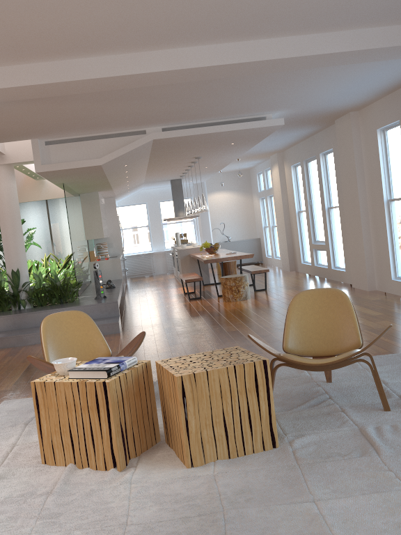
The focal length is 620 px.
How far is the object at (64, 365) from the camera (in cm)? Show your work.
Edge pixels: (51, 362), (76, 362)
Real size ≈ 14.9 cm
Size in the image = 76 - 51 = 25 px
Distance = focal length * real size / size in the image = 620 * 14.9 / 25 = 369.5 cm
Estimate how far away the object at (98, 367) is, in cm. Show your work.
Edge pixels: (68, 370), (135, 364)
Real size ≈ 40.3 cm
Size in the image = sqrt((135 - 68)^2 + (370 - 364)^2) = 67 px
Distance = focal length * real size / size in the image = 620 * 40.3 / 67 = 372.9 cm
